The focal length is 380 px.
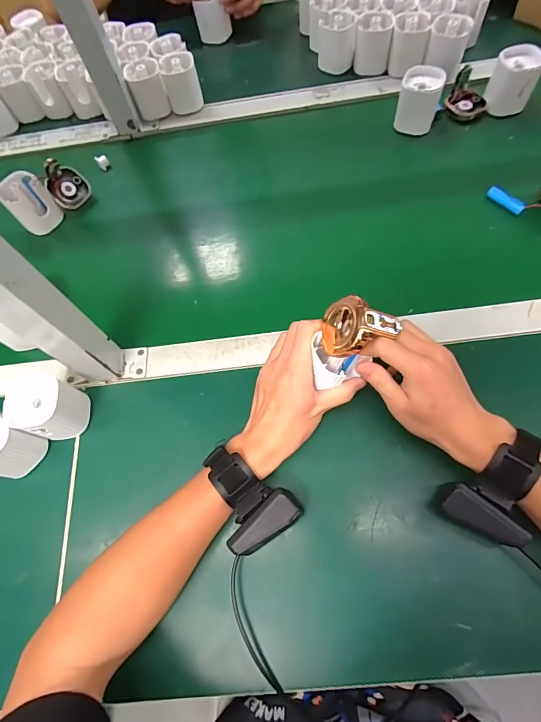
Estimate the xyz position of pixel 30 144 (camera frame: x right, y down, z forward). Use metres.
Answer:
(-0.414, -0.373, 0.649)

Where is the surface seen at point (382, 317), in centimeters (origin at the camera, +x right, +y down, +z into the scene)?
(9.9, -3.9, 33.3)

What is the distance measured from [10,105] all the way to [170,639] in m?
0.827

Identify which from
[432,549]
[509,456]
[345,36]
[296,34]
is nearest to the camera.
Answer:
[509,456]

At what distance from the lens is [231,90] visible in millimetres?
764

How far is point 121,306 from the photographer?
51.2cm

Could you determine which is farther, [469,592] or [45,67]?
[45,67]

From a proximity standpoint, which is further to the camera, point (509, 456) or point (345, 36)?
point (345, 36)

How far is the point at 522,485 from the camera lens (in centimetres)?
31.2

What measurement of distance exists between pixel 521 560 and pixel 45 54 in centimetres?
98.0

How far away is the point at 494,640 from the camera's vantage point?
0.315 metres

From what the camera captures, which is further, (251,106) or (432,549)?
(251,106)

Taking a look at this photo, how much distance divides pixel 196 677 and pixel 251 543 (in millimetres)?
124

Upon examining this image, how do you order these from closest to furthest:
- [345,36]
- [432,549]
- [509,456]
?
[509,456]
[432,549]
[345,36]

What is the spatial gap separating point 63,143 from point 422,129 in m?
0.585

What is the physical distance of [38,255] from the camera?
546mm

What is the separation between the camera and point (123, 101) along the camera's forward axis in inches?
22.96

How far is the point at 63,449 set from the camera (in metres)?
0.416

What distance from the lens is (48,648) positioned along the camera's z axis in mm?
284

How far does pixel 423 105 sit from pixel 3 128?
69.1cm

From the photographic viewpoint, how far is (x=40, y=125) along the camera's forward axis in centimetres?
69.1

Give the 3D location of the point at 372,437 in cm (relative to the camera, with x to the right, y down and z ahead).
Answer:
(10.6, 8.0, 39.2)

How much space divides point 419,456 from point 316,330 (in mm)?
163
